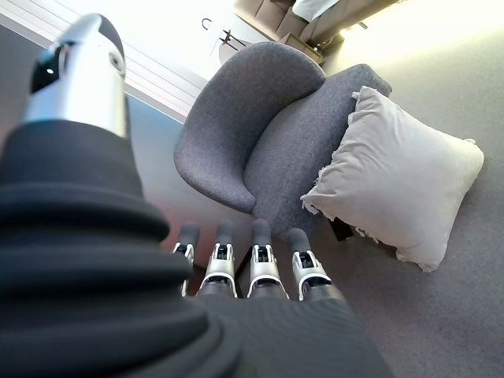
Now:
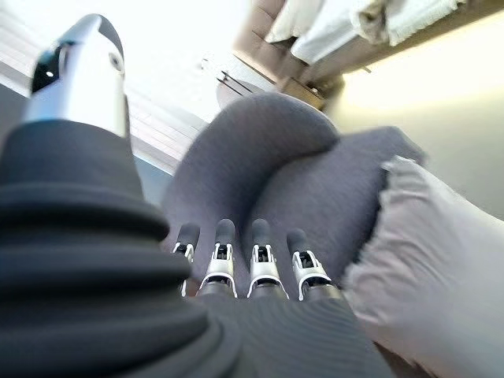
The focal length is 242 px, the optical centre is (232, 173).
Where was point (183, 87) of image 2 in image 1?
[188, 48]
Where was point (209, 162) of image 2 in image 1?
[215, 111]
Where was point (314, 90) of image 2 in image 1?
[314, 48]
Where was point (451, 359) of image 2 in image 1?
[386, 219]
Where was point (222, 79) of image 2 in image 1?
[224, 39]
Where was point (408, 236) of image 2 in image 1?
[362, 140]
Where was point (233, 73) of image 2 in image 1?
[235, 33]
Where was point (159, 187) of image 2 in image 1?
[172, 133]
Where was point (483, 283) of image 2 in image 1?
[411, 167]
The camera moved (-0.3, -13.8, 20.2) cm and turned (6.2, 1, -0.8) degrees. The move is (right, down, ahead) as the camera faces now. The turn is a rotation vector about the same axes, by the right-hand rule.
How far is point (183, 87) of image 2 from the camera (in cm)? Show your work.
In image 1: (188, 48)
Lens distortion: small
With the camera's turn undone = (188, 48) rotated by (-6.2, -1, 0.8) degrees = (187, 79)
Shift in y = 79 - 87 = -8 px, too small to triangulate
Depth by eye ~ 196.6 cm
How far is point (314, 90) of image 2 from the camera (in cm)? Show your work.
In image 1: (314, 48)
Lens distortion: small
With the camera's turn undone = (314, 48) rotated by (-6.2, -1, 0.8) degrees = (307, 81)
Shift in y = 81 - 90 = -9 px, too small to triangulate
Depth by eye ~ 191.0 cm
